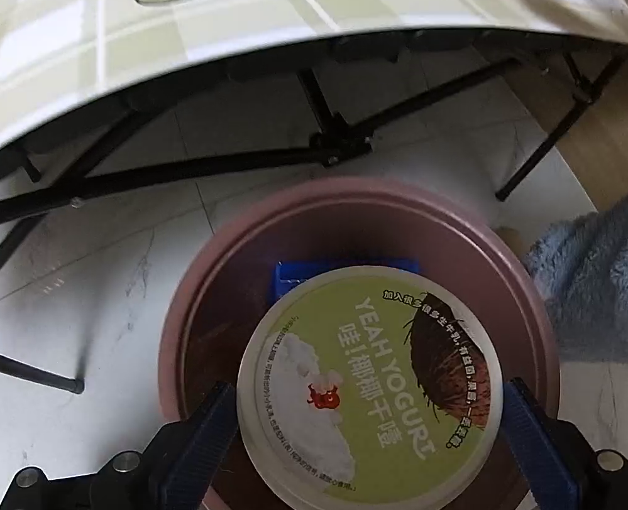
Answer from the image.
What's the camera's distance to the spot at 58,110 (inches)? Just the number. 3.0
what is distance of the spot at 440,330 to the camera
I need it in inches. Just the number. 4.4
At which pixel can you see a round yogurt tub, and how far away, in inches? 369,395, 4.0 inches
